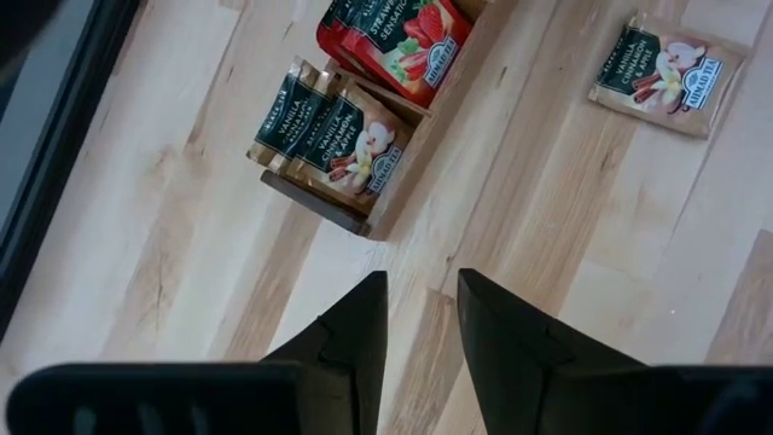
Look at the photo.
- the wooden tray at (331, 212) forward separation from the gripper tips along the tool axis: 0.111 meters
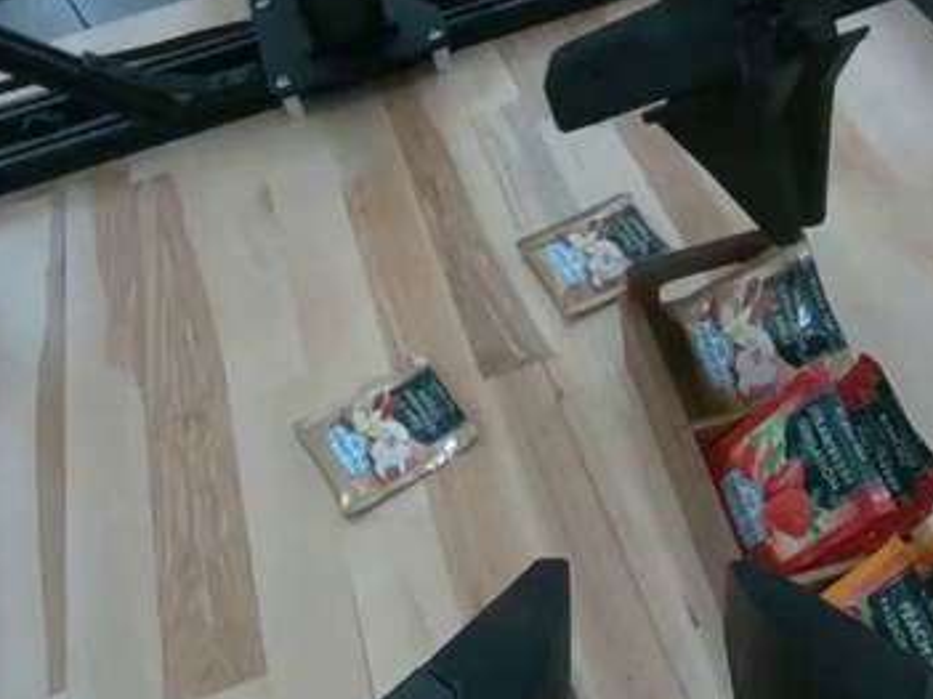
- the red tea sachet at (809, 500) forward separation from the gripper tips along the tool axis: 0.204 meters
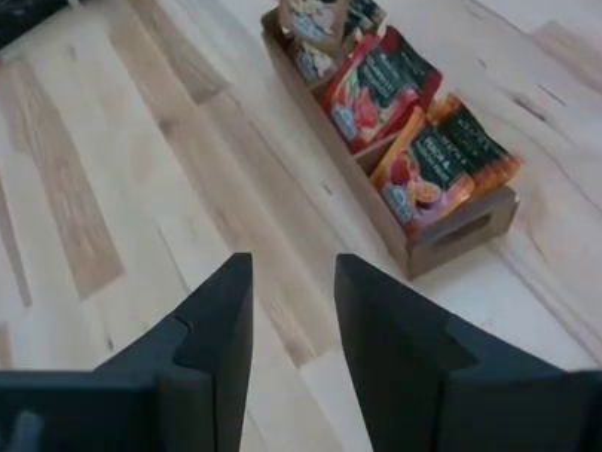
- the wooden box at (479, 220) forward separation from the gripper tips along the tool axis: 0.169 meters
